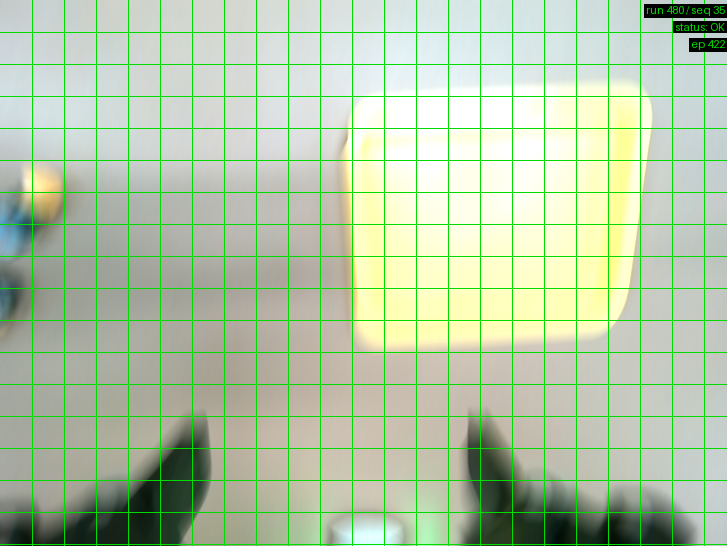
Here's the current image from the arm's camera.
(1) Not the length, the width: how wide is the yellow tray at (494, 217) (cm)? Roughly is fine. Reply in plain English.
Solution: The yellow tray at (494, 217): about 34 centimeters.
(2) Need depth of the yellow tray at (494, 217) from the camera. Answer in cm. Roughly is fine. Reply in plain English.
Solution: Roughly 53 centimeters.
